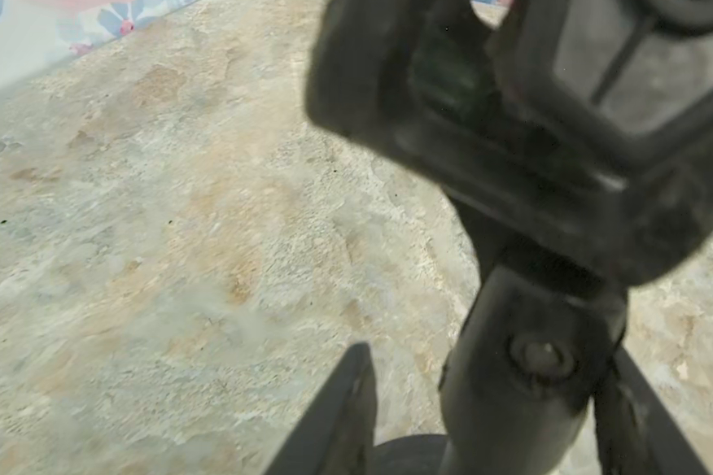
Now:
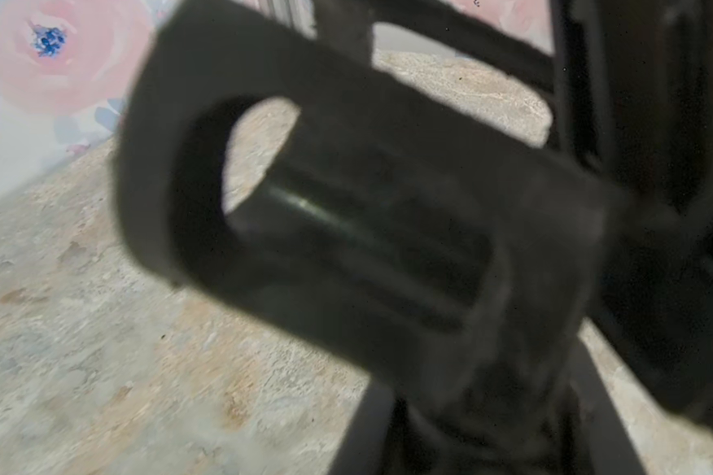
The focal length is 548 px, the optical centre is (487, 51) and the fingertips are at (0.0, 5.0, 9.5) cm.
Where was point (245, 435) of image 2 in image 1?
[248, 310]
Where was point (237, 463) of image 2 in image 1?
[241, 332]
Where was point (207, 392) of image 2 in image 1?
[213, 272]
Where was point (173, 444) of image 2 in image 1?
[182, 312]
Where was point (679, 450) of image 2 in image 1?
[644, 355]
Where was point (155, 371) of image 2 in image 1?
[163, 250]
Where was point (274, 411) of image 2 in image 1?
[275, 293]
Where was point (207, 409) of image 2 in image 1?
[213, 286]
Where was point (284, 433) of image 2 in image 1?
[284, 312]
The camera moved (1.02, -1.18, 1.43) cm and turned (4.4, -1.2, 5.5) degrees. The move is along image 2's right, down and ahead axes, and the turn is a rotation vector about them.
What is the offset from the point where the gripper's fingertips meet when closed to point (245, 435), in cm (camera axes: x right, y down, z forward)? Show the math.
Same point in image 1: (248, 310)
Lens distortion: small, but non-square pixels can throw off triangulation
Estimated depth ≈ 24.4 cm
Right of the camera ≈ -10.8 cm
Down from the camera ≈ 16.0 cm
From the fingertips = (right, down, depth) - fingertips = (-10.8, 16.0, 24.4) - (0.0, 5.0, 9.5) = (-10.8, 11.0, 14.9) cm
If I closed now, would that point be between the fingertips? no
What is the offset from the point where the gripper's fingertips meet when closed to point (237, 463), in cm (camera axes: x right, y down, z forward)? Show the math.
Same point in image 1: (241, 332)
Lens distortion: small, but non-square pixels can throw off triangulation
Estimated depth ≈ 23.3 cm
Right of the camera ≈ -10.7 cm
Down from the camera ≈ 16.4 cm
From the fingertips = (right, down, depth) - fingertips = (-10.7, 16.4, 23.3) - (0.0, 5.0, 9.5) = (-10.7, 11.4, 13.8) cm
If I closed now, would that point be between the fingertips? no
